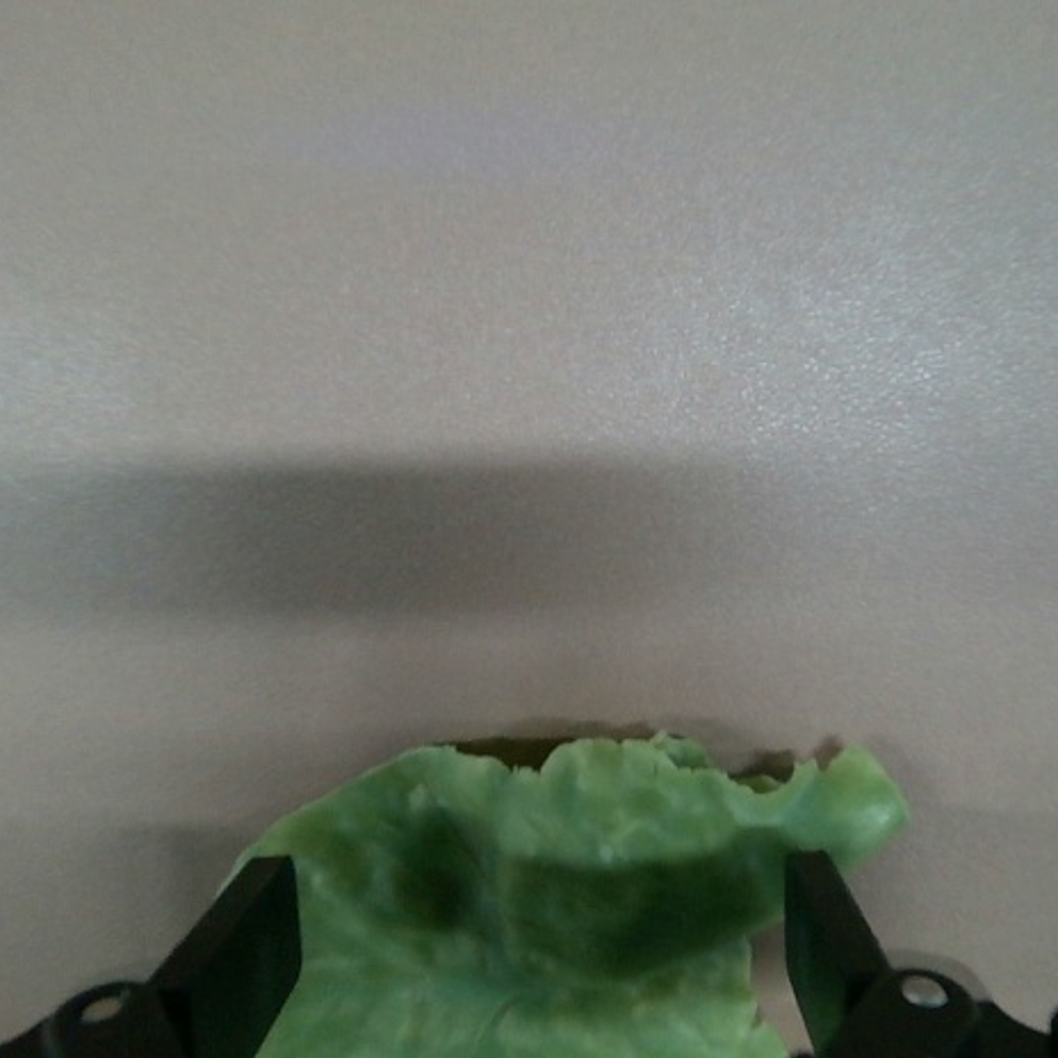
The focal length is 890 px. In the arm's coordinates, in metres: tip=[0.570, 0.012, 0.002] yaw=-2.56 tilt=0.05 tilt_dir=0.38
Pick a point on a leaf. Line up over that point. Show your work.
Leaf: at (550, 913)
Where the gripper would land: (542, 872)
Error right in the picture ≈ 0.004 m
Error up in the picture ≈ 0.004 m
Picture right, in the arm's axes = (cos(yaw), sin(yaw)) = (cos(-2.56), sin(-2.56)) = (-0.836, -0.549)
Picture up, in the arm's axes = (-sin(yaw), cos(yaw)) = (0.549, -0.836)
Move = error right × picture right + error up × picture up = 0.004 × (-0.836, -0.549) + 0.004 × (0.549, -0.836) = (-0.001, -0.006) m
Goal = tip + move = (0.570, 0.012) + (-0.001, -0.006) = (0.569, 0.006) m
Distance to move = √((-0.001)² + (-0.006)²) = 0.006 m
Lined up before moving (within 0.02 m)? 0.006 < 0.02, so yes
